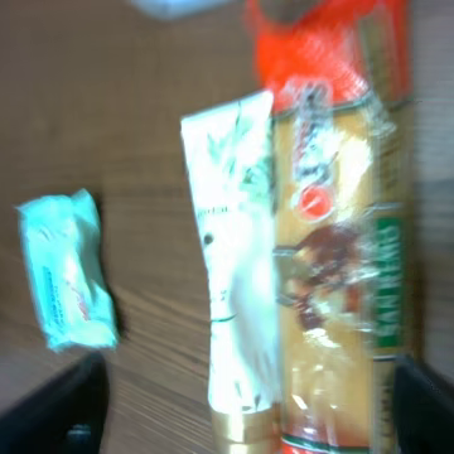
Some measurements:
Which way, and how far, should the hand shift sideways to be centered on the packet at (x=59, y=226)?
Roughly 15.3 cm left.
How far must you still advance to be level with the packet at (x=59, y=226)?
22.5 cm along the approach axis.
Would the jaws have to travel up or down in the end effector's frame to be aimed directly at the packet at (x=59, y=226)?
It's down.
